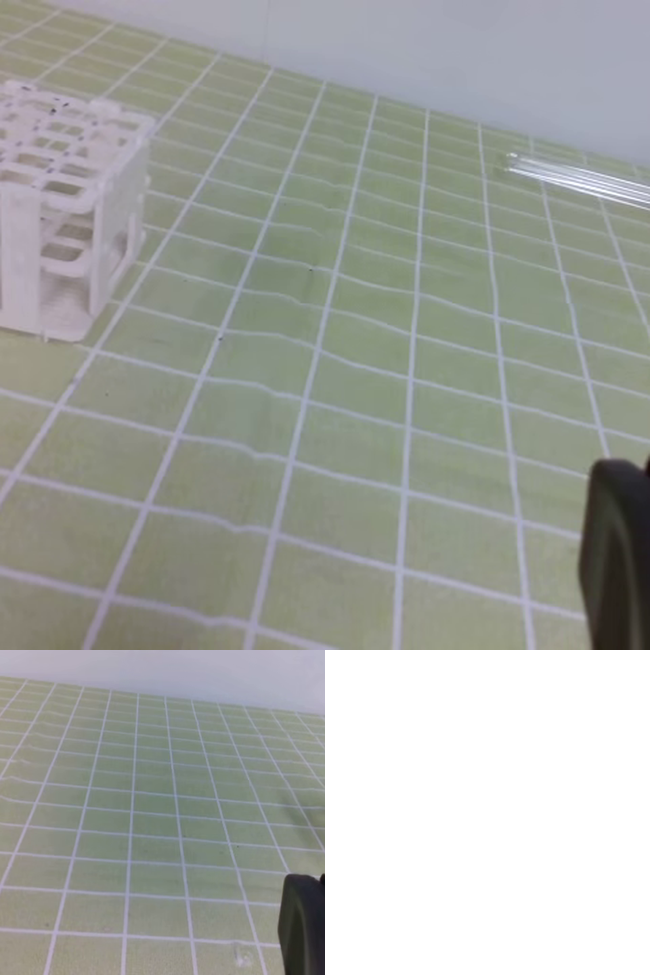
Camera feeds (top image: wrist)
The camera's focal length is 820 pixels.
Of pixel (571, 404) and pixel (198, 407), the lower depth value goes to pixel (198, 407).
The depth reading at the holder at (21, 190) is 32.4 cm.
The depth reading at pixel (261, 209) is 52.5 cm.
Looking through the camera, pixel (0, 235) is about 33.6 cm away.
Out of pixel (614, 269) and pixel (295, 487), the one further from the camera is pixel (614, 269).
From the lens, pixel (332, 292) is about 46.1 cm away.
